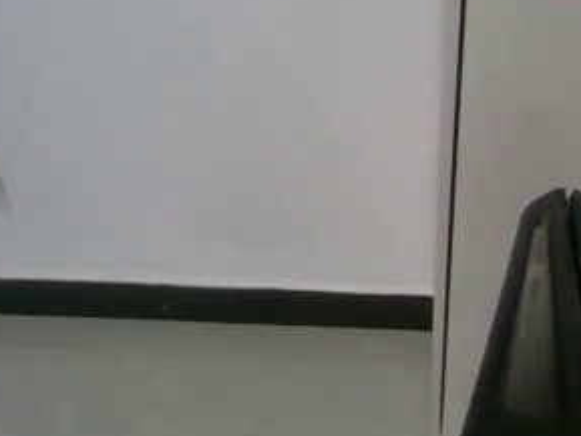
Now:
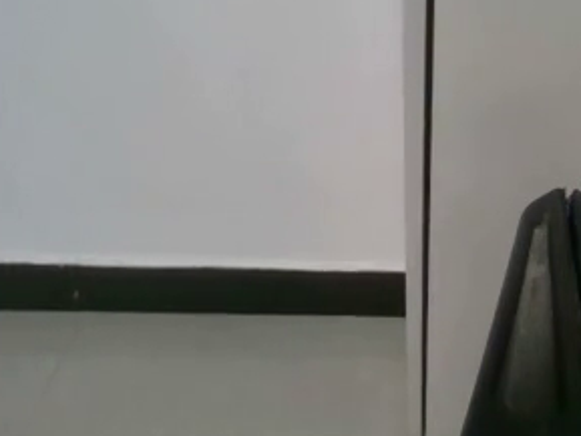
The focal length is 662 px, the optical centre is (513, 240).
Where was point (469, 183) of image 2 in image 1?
[483, 264]
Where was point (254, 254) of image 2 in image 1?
[310, 279]
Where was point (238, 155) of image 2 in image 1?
[304, 207]
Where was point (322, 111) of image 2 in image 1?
[371, 177]
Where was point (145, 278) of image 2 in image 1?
[224, 296]
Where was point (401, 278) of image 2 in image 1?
[429, 300]
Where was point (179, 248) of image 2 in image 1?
[252, 274]
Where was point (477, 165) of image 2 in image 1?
[488, 254]
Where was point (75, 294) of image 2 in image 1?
[168, 307]
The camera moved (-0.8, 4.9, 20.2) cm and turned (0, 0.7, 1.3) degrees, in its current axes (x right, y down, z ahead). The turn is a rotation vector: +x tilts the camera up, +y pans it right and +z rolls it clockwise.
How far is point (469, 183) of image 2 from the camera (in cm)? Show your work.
Match in image 1: (483, 264)
Lens distortion: small
With the camera's turn undone = (483, 264) rotated by (0, -0.7, -1.3) degrees = (475, 265)
Parallax in y = 265 − 183 = 82 px
Pixels from centre = 265 − 240 = 25 px
Depth = (focal length × move down − pixels from centre × move ahead) ÷ parallax = (662 × 4.9 − 25 × 20.2) ÷ 82 = (3243.8 − 505) ÷ 82 = 2738.8 ÷ 82 = 33.4 cm
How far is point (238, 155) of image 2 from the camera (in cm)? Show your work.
Match in image 1: (304, 207)
Lens distortion: small
With the camera's turn undone = (304, 207) rotated by (0, -0.7, -1.3) degrees = (294, 212)
Parallax in y = 212 − 155 = 57 px
Pixels from centre = 212 − 240 = -28 px
Depth = (focal length × move down − pixels from centre × move ahead) ÷ parallax = (662 × 4.9 − (-28) × 20.2) ÷ 57 = (3243.8 − (-565.6)) ÷ 57 = 3809.4 ÷ 57 = 66.8 cm
